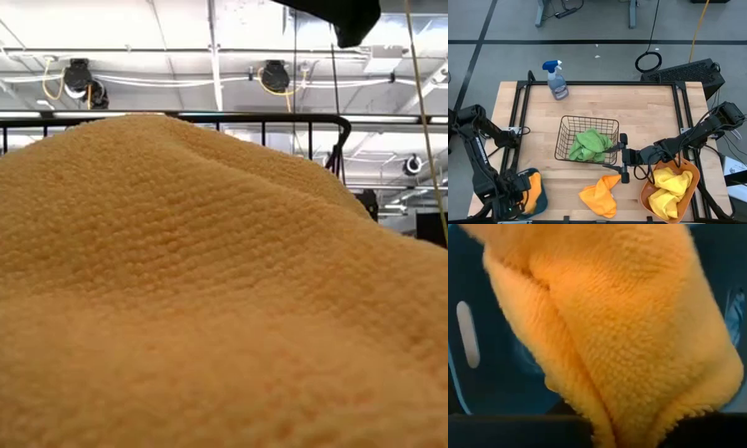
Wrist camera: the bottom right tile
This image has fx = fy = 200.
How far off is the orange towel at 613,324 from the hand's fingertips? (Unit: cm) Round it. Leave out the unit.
6
